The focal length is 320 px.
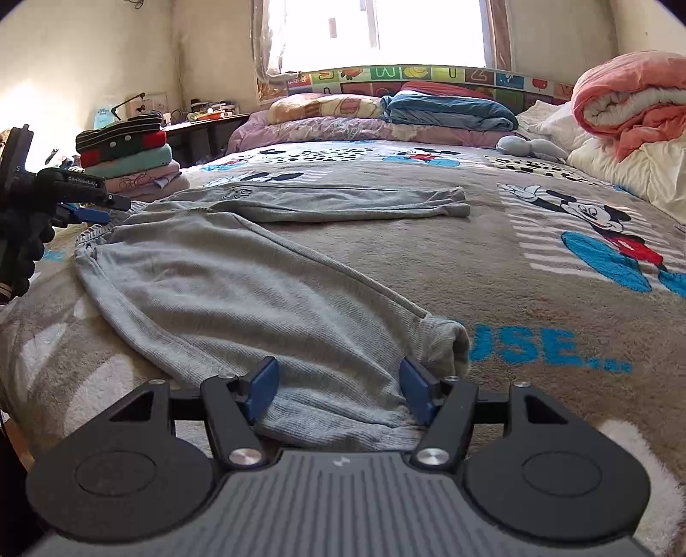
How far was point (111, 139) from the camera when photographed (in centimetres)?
45.7

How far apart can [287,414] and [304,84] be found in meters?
1.936

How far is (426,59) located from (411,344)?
1.932 metres

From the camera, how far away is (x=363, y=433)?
11.7 centimetres

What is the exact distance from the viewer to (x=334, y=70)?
4.945 feet

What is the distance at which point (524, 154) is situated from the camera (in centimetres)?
87.2

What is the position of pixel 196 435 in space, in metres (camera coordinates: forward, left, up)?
(0.115, 0.060, -0.062)

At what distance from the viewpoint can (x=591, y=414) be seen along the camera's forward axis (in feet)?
0.353

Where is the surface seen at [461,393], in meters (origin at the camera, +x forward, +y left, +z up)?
(0.083, -0.035, -0.030)

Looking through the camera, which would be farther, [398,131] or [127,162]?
[398,131]

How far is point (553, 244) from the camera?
0.860 feet

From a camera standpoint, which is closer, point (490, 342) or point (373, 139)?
point (490, 342)

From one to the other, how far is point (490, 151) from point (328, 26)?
1350 mm

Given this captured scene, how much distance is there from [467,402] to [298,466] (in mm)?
48

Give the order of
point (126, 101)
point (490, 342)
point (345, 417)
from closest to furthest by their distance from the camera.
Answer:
point (345, 417) < point (490, 342) < point (126, 101)

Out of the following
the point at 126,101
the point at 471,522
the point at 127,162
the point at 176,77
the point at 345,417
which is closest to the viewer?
the point at 471,522

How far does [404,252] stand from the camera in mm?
263

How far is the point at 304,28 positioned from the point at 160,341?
6.844 ft

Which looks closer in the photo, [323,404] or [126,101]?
[323,404]

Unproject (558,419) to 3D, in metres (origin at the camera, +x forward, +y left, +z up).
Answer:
(0.061, -0.055, -0.033)

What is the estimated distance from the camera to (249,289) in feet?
0.720

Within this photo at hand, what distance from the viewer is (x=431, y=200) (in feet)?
1.222

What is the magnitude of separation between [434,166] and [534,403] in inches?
24.42
